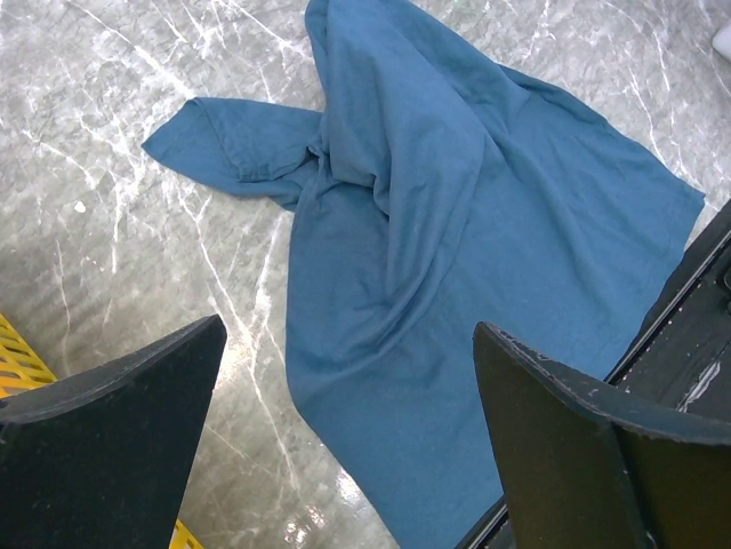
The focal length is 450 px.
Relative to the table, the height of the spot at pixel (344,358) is 16mm.
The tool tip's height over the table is 260mm.
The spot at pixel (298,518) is 0mm above the table.
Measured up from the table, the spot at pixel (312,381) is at 30mm.
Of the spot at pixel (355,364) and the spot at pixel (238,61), the spot at pixel (355,364) is higher.
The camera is 409mm above the table.
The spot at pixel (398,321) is 28mm above the table.
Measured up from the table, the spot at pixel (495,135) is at 23mm.
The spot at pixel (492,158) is 23mm above the table.
